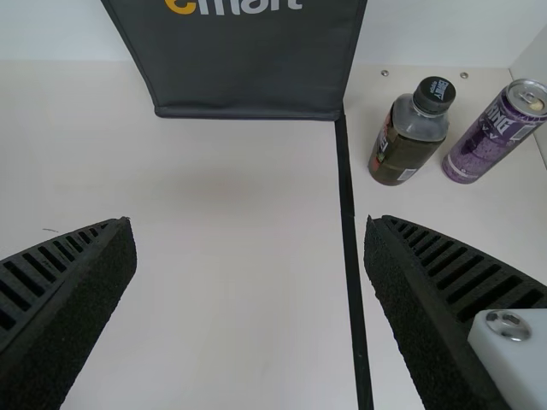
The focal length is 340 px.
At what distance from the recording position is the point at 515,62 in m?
0.599

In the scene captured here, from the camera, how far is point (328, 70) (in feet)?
1.513

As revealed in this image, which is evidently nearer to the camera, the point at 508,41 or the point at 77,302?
the point at 77,302

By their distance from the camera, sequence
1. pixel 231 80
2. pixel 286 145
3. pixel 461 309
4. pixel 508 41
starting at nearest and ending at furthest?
pixel 461 309
pixel 231 80
pixel 286 145
pixel 508 41

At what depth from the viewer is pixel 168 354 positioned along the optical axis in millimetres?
393

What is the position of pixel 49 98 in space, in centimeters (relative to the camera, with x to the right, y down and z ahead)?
(-37.7, -17.7, 55.6)

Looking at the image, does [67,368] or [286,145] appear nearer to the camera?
[67,368]

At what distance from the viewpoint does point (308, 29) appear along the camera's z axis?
0.403m

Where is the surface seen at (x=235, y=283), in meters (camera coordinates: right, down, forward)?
(-0.050, 0.101, 0.431)

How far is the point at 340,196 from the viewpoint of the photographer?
1.599 feet

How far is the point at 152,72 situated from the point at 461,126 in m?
0.491

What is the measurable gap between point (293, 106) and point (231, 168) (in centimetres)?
14.0

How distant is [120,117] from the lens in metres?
0.541

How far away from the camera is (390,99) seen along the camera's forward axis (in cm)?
57.1

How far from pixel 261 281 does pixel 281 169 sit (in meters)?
0.170

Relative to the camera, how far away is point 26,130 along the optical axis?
0.527 metres

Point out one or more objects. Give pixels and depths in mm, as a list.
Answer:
- purple can (496, 133): 399 mm
- bottle (408, 133): 386 mm

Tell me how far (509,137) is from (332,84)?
0.235 metres
